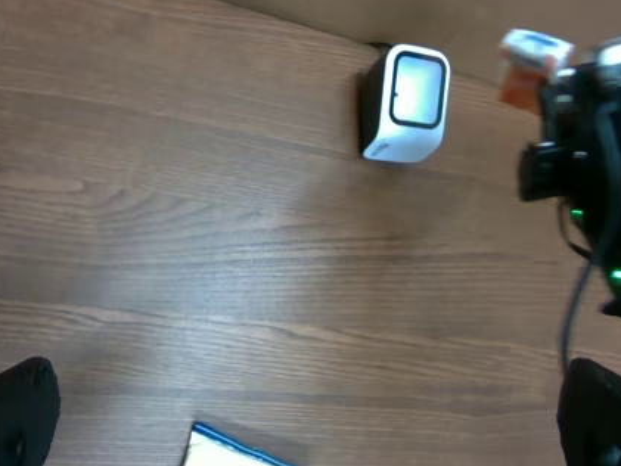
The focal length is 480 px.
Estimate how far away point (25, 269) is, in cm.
44.5
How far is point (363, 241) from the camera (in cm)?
58.4
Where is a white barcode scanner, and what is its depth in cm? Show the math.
Position in the image: (404, 90)
Opposite edges: (397, 160), (409, 45)
Span in the image = sqrt((409 - 397)^2 + (160 - 45)^2) = 116 px
Actual span: about 13.6 cm
Depth = focal length * actual span / span in the image = 480 * 13.6 / 116 = 56.3 cm
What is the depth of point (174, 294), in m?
0.490
